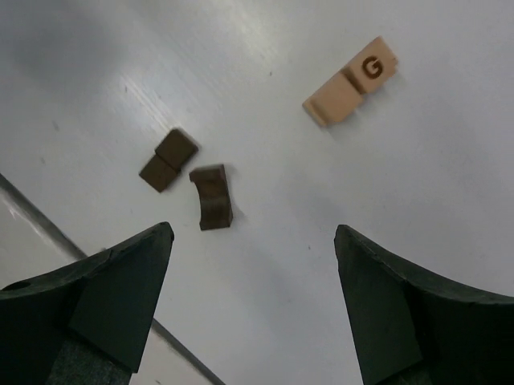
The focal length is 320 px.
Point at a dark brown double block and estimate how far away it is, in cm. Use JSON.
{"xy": [177, 148], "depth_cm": 30.7}
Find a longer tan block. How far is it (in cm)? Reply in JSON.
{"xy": [329, 106], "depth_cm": 26.4}
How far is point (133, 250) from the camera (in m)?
0.109
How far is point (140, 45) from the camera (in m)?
0.297
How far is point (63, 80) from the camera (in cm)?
30.6
